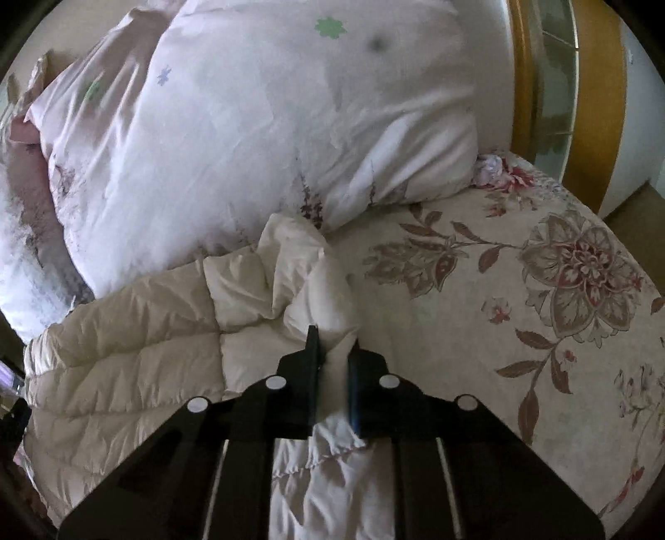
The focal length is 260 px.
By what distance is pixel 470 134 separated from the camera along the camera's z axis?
229 millimetres

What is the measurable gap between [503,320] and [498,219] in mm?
125

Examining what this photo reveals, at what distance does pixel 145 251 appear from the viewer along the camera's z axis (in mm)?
196

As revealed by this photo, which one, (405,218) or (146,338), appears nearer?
(146,338)

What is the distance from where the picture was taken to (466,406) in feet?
0.209

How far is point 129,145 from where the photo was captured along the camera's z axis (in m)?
0.150

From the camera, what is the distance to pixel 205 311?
18.0 centimetres

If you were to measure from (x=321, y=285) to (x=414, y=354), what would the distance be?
9.4 cm

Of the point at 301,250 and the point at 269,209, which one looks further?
the point at 269,209

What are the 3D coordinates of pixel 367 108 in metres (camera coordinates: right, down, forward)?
(0.027, -0.124, 0.164)

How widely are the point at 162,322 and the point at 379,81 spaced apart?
10.10 inches

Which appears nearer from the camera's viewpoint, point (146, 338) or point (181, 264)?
point (146, 338)

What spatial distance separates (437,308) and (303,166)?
0.152 meters

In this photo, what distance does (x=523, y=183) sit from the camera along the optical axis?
0.261 metres

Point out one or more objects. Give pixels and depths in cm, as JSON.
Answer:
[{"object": "flowered bedspread", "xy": [540, 290], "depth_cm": 16.9}]

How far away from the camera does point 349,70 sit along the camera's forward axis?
144mm

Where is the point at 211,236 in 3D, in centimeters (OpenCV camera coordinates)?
(-10.4, -3.1, 20.3)

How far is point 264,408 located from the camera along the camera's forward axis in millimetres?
67
